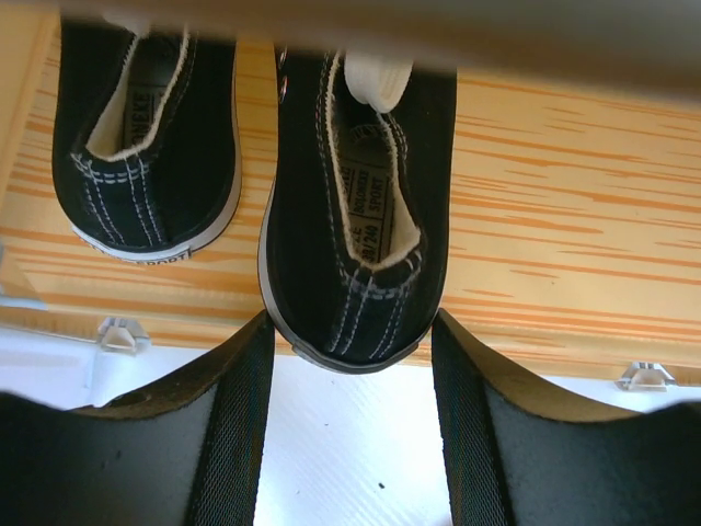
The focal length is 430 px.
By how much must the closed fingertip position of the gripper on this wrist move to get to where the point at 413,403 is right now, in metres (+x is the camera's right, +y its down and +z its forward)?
(0.044, 0.086, 0.173)

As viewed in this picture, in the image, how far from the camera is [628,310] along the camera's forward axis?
19.7 cm

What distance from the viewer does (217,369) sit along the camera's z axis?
0.093 meters

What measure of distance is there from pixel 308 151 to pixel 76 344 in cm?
20.2

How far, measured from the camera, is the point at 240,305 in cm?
17.2

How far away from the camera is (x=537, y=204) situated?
0.671 feet

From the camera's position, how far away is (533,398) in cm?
7.5

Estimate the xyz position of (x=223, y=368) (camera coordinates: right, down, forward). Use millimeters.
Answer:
(-29, 23, 93)

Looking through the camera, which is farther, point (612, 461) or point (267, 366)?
point (267, 366)

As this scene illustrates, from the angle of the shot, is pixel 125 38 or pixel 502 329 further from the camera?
pixel 502 329

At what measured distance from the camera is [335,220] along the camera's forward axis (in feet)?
0.348

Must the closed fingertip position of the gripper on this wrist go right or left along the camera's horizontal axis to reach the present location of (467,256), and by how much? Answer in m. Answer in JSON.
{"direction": "right", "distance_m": 0.051}

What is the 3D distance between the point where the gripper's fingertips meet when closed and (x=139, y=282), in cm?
8.7

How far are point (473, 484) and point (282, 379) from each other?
0.777ft

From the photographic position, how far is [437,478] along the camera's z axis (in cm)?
31.3

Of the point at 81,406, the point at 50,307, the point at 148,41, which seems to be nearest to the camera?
the point at 148,41

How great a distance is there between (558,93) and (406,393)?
222mm

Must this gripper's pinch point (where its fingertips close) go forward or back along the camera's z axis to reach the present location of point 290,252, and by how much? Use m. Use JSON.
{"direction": "back", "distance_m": 0.033}

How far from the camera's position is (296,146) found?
0.112 m

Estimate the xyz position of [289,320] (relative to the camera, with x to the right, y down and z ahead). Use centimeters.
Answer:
(-1.9, 1.6, 12.0)

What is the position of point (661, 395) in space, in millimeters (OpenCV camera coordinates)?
(251, 107, 350)

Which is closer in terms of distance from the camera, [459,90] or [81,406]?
[459,90]

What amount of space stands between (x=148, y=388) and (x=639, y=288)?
21.1 cm

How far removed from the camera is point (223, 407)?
8.8cm

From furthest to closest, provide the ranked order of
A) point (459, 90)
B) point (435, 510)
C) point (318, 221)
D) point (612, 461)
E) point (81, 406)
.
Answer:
point (435, 510) > point (81, 406) > point (459, 90) > point (318, 221) > point (612, 461)

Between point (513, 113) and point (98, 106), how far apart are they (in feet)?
0.599
